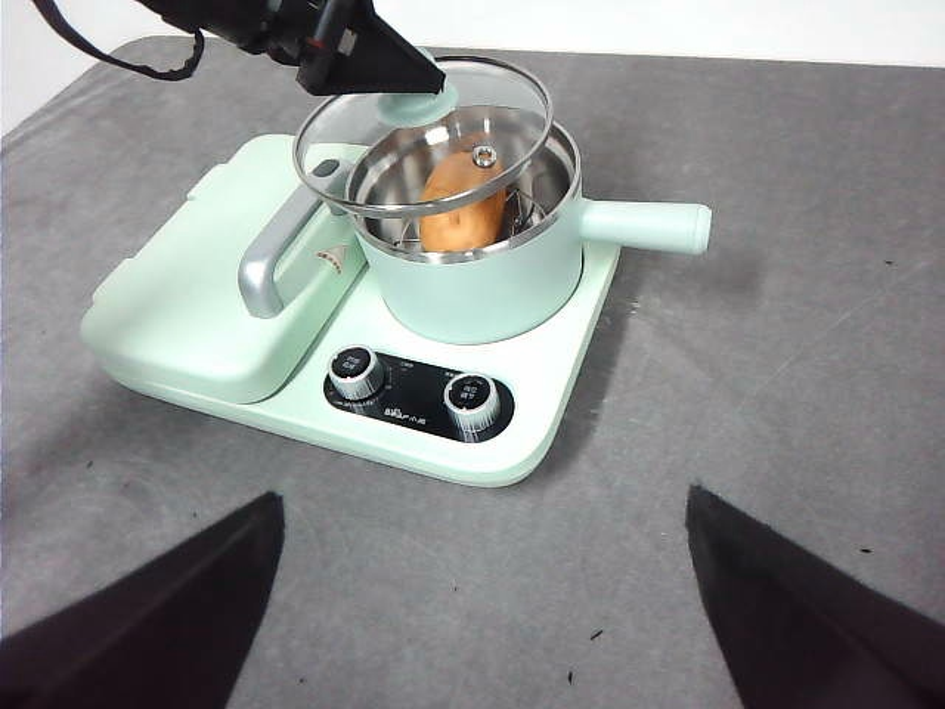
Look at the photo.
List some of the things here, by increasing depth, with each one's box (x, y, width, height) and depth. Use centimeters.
1. mint green pot: [353, 126, 359, 218]; 41.7 cm
2. orange sweet potato: [419, 152, 87, 99]; 42.9 cm
3. mint green electric cooker: [81, 58, 629, 428]; 45.9 cm

